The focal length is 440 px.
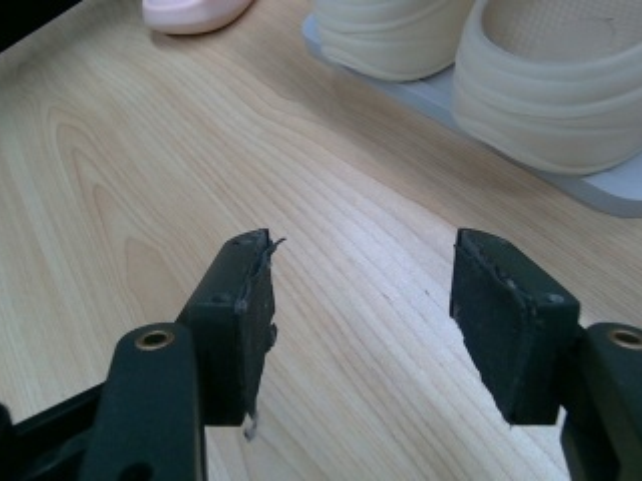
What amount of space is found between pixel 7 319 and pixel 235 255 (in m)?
0.223

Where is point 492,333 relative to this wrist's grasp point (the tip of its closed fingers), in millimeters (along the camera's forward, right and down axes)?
(-29, 22, 12)

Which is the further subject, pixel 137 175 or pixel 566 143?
pixel 137 175

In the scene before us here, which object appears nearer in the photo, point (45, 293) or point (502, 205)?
point (502, 205)

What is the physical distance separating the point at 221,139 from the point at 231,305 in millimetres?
220

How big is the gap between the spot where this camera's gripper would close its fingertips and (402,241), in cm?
9.4

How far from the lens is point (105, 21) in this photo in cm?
40.0

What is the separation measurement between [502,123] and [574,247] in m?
0.061

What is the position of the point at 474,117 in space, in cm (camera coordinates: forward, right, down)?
(18.1, 6.4, -5.2)

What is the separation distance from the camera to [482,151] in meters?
0.217

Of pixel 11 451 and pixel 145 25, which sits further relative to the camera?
pixel 145 25

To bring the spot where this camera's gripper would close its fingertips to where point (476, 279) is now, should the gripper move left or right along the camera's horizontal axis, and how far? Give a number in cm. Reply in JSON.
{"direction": "right", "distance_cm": 2.1}

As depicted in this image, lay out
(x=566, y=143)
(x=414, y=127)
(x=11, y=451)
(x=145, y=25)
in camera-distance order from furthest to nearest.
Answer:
(x=145, y=25), (x=414, y=127), (x=566, y=143), (x=11, y=451)

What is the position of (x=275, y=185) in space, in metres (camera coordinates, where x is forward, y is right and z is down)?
(0.241, -0.025, -0.030)

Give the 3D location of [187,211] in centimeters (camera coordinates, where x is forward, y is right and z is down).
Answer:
(24.9, -7.6, -1.7)

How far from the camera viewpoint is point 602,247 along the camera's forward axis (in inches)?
6.94

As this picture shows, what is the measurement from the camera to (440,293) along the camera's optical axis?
18.5 cm

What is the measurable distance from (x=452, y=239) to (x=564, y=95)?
0.073 meters

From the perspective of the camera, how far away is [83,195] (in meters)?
0.281

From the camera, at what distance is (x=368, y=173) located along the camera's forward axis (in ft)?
0.749

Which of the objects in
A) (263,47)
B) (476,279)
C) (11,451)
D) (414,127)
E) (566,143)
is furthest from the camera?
(263,47)

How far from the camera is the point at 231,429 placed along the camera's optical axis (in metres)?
0.179

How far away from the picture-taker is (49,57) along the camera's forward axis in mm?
392

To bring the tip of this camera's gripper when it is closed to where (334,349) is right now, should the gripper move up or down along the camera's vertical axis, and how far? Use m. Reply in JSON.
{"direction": "down", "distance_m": 0.040}

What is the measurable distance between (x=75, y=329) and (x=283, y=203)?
12.6 cm

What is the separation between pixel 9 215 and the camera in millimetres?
291
